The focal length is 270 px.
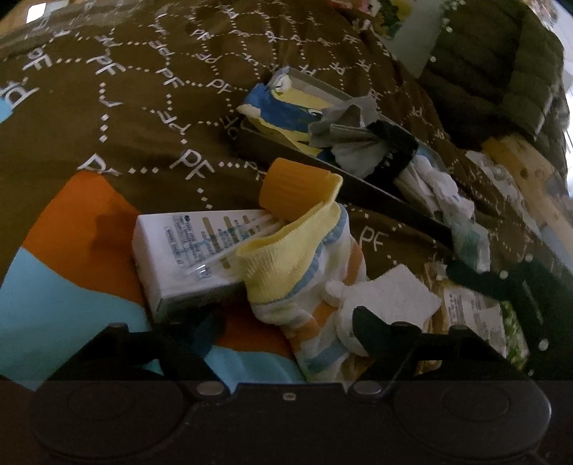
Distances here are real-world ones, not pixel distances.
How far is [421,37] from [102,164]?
124.1 cm

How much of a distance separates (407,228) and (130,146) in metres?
0.276

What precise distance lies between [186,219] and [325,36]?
21.61 inches

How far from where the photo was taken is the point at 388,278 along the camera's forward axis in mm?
207

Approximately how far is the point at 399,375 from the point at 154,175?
194 mm

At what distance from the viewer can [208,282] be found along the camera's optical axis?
0.448 ft

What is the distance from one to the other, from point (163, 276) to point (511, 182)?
731 millimetres

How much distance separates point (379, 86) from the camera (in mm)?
476

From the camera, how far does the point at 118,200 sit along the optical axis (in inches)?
5.65

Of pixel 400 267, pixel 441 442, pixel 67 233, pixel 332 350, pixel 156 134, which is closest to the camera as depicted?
pixel 441 442

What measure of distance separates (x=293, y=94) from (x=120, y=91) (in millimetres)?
306

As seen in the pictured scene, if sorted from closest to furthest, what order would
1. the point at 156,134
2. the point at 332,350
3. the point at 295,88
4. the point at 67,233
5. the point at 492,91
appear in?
the point at 67,233 < the point at 332,350 < the point at 156,134 < the point at 295,88 < the point at 492,91

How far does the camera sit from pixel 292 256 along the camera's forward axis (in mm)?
156

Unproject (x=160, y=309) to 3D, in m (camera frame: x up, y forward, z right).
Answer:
(-0.033, 0.125, -0.067)

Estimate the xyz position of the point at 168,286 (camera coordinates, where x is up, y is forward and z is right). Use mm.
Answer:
(-20, 122, -60)

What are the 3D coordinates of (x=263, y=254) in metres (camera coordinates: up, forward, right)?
(-0.004, 0.143, -0.014)

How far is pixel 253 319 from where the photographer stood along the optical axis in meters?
0.163

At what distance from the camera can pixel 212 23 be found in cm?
32.4

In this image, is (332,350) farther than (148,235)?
Yes

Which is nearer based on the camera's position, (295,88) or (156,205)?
(156,205)

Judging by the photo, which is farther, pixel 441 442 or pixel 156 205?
pixel 156 205

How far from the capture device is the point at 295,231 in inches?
6.04

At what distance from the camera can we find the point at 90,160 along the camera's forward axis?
133 millimetres
